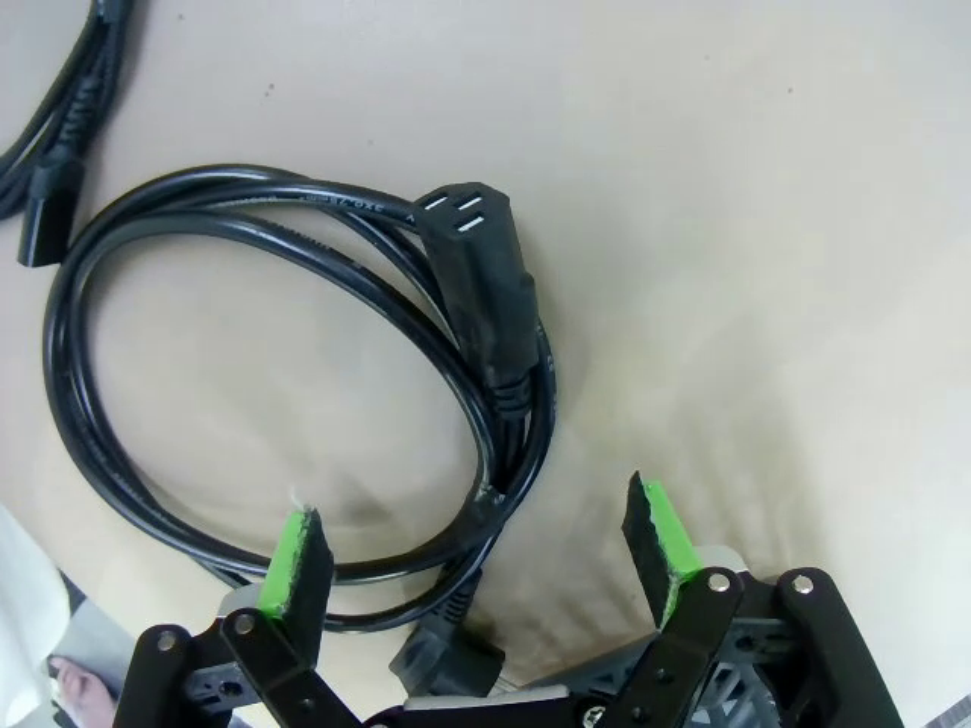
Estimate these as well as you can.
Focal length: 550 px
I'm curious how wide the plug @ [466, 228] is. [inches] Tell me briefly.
To grasp the plug @ [466, 228], the gripper must open about 0.8 inches.
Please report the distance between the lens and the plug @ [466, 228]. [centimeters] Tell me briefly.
Seen from the camera, the plug @ [466, 228] lies at a depth of 10.5 centimeters.
